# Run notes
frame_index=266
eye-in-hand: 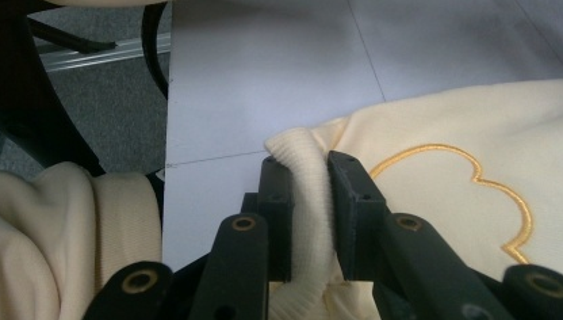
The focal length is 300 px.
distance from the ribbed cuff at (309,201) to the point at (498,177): 2.6 in
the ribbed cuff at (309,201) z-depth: 3.4 in
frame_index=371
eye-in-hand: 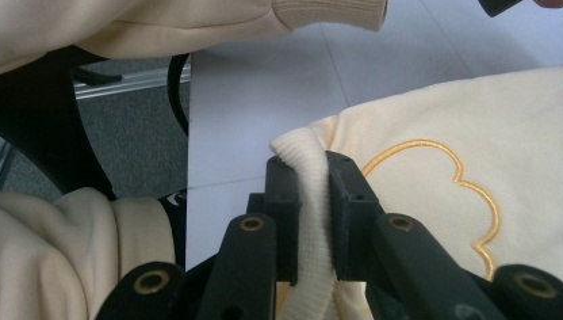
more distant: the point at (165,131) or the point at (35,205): The point at (165,131)
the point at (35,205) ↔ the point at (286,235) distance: 11.2 in
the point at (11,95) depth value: 9.4 in
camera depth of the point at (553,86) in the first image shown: 4.9 in
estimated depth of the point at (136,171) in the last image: 35.8 in
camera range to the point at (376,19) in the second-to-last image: 6.6 in
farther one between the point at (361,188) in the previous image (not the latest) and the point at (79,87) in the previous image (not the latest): The point at (79,87) in the previous image (not the latest)
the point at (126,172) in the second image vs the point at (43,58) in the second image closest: The point at (43,58) in the second image
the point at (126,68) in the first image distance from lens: 39.1 in
